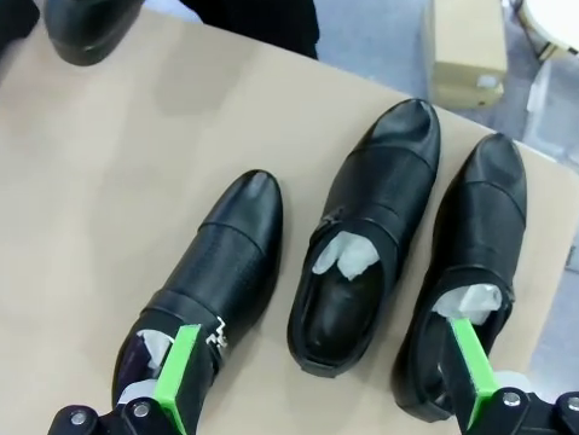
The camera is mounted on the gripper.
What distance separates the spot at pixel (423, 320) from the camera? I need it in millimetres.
around 317 millimetres
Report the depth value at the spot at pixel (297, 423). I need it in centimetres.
around 39.5 centimetres
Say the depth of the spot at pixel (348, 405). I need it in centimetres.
around 39.2 centimetres
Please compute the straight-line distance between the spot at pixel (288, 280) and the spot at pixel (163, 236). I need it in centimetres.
around 13.8 centimetres
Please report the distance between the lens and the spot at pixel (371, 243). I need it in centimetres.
around 32.3 centimetres
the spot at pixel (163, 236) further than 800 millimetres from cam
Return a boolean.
false
